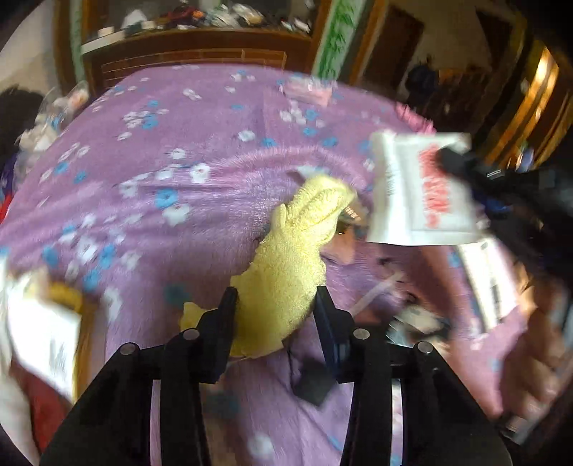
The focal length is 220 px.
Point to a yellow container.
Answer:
(68,297)

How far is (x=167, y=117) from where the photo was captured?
270mm

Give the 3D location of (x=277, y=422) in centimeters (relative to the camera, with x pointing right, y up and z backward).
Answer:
(0.1, -12.8, -11.2)

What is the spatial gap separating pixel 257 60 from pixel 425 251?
1.023m

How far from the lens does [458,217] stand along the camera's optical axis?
0.096 meters

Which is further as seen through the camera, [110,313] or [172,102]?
[172,102]

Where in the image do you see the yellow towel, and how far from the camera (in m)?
(297, 251), 0.126 m

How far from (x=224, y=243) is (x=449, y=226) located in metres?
0.163

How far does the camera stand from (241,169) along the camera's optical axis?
0.214 metres

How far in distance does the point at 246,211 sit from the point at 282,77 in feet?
1.332

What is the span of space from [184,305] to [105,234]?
10.2cm

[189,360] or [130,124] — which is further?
[130,124]

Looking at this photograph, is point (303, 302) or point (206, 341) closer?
point (206, 341)

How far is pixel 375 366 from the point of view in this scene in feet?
0.191

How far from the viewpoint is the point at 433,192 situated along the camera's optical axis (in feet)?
0.345

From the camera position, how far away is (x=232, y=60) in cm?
75.2

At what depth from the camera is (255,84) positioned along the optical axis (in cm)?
37.5

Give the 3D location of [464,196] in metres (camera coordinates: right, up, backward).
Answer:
(0.113, 0.024, -0.096)

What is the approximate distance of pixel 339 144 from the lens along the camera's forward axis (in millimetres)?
303
